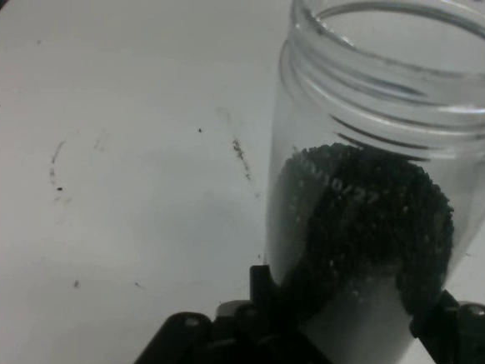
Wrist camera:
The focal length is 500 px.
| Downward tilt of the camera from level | 45 deg |
